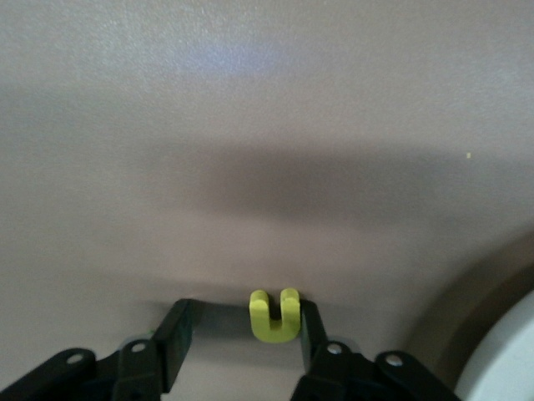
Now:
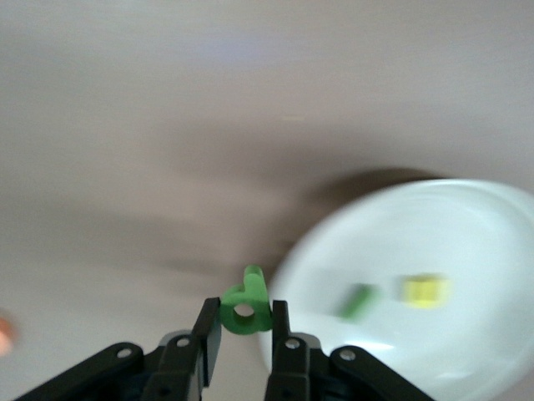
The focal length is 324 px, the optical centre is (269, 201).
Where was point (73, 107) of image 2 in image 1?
[175, 168]
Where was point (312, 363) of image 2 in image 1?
on the gripper
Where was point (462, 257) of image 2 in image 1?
out of view
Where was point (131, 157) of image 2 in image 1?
[247, 225]
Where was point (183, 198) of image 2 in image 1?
[312, 272]
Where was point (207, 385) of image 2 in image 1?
on the gripper
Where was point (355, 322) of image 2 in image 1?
out of view
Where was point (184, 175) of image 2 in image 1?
[315, 243]
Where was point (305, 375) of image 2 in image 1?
on the gripper
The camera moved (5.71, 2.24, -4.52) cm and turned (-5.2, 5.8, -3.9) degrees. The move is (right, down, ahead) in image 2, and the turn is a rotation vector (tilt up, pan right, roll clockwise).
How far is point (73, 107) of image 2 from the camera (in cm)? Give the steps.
Same point in image 1: (175, 168)
Lens distortion: small
Without the rotation = (175, 168) rotated by (5.2, -5.8, 3.9) degrees = (140, 128)
Shift in x = 140 - 73 = 67 px
Pixels from centre = 140 - 269 = -129 px
Depth = (focal length * move right - pixels from centre * move ahead) / shift = (324 * 5.71 - (-129) * (-4.52)) / 67 = (1850.04 - 583.08) / 67 = 1266.96 / 67 = 18.9 cm
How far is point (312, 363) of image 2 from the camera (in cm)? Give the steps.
Same point in image 1: it moves with the camera, so can't triangulate
Depth by eye ≈ 11.2 cm
